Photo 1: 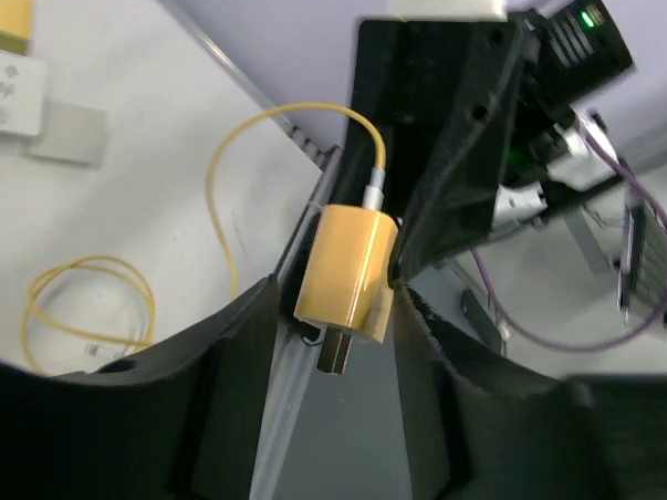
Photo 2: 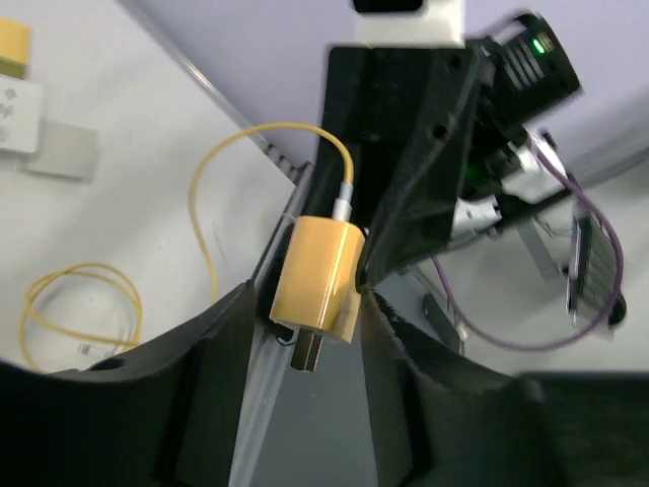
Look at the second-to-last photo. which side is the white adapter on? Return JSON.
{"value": "left"}
